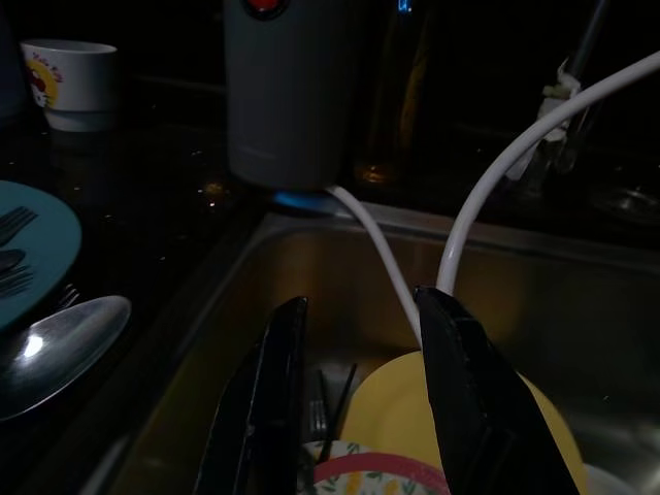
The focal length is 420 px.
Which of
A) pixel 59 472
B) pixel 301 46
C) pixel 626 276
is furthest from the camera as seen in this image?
pixel 626 276

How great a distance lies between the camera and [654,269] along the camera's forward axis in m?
0.39

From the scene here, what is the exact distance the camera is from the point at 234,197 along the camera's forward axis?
35.6 centimetres

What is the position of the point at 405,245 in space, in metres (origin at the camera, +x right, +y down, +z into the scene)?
(0.075, 0.008, 0.404)

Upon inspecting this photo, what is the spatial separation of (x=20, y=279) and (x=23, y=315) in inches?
1.24

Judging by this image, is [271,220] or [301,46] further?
[271,220]

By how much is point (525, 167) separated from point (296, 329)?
14.97 inches

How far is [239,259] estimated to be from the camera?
1.118 ft

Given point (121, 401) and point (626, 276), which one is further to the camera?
point (626, 276)

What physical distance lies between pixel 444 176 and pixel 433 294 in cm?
37.5

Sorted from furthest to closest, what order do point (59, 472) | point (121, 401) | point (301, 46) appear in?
point (301, 46)
point (121, 401)
point (59, 472)

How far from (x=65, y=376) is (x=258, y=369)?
0.438ft

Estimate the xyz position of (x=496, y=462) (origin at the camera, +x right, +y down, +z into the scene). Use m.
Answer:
(0.027, 0.036, 0.065)

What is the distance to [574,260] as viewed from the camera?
0.40 meters

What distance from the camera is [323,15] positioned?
31.2 cm

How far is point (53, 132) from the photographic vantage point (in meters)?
0.44

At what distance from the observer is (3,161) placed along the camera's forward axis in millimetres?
357

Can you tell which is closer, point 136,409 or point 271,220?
point 136,409

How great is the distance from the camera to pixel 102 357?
7.25 inches

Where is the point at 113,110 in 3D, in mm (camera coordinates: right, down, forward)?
(-240, -141, 463)

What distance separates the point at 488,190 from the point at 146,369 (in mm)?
232

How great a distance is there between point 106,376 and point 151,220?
0.457ft

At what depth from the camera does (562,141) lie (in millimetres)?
366
